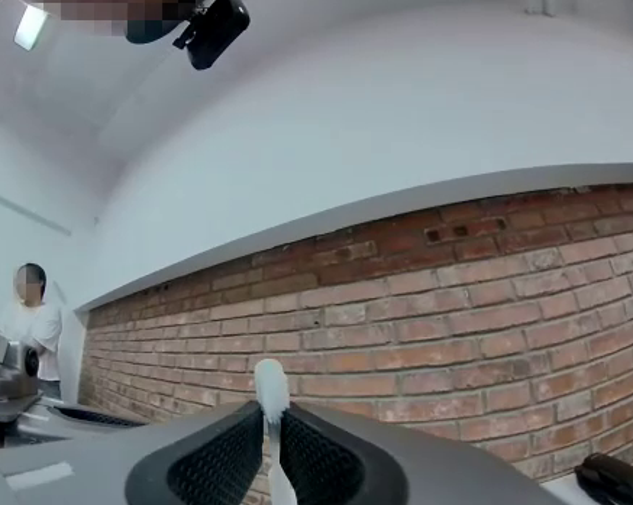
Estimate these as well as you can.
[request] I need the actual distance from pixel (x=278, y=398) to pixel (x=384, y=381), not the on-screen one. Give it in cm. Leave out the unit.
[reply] 44.6
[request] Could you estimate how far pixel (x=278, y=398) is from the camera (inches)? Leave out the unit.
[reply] 3.4
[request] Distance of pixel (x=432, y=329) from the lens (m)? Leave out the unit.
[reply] 0.457
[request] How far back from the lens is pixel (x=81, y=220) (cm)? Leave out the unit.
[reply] 135.3
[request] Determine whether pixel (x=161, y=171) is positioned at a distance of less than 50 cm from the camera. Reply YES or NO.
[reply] NO
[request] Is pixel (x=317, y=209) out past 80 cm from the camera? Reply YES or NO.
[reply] NO
